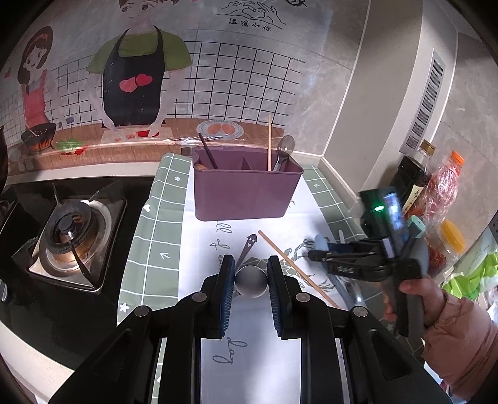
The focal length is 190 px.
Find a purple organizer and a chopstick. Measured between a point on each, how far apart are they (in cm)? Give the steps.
Purple organizer: pixel (241, 190), depth ≈ 30.9 cm
Chopstick: pixel (289, 261), depth ≈ 30.6 cm
Offset across the image ≈ 14.2 cm
Depth offset = 30.9 - 30.6 = 0.3 cm
Total distance = √(offset across the image² + depth offset²) = √(14.2² + 0.3²) = 14.2 cm
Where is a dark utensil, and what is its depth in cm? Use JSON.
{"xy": [204, 148], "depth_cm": 31.9}
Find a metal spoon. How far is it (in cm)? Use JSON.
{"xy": [286, 145], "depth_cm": 35.6}
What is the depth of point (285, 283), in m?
0.089
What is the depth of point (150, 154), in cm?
43.0
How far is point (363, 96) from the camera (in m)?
0.350
